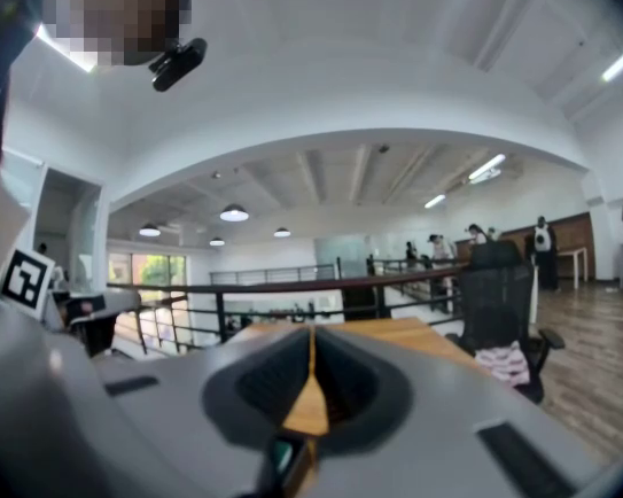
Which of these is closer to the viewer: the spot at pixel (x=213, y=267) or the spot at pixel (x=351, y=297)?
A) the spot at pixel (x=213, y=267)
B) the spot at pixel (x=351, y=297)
B)
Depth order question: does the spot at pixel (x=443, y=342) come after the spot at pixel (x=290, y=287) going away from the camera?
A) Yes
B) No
B)
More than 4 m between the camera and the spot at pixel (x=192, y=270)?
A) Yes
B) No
A)
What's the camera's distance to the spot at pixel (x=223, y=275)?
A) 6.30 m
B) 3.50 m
A)
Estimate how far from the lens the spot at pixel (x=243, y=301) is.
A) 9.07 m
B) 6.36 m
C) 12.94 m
B)
